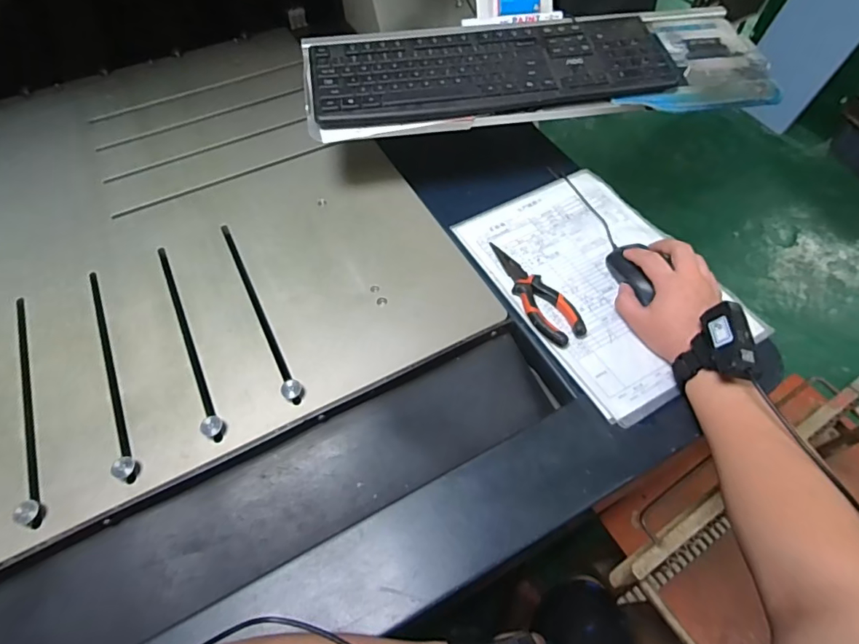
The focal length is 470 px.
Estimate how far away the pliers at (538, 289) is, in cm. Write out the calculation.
Edges: (489, 244), (583, 338)
True size parallel to the image plane ≈ 15.1 cm
Apparent size = √((583 - 489)² + (338 - 244)²) = 133 px
Distance = focal length · true size / apparent size = 470 · 15.1 / 133 = 53.4 cm
